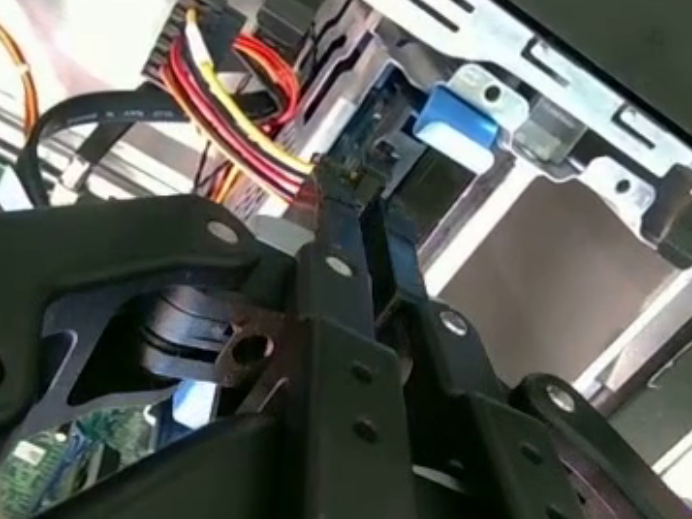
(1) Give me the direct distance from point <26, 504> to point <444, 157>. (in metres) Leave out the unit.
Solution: 0.315
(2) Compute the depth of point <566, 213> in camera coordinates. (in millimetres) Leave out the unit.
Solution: 255
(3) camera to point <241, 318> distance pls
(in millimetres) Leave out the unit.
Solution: 113
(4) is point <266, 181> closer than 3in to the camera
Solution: no
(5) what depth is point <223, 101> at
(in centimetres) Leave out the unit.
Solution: 15.9
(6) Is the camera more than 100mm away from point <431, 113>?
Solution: yes
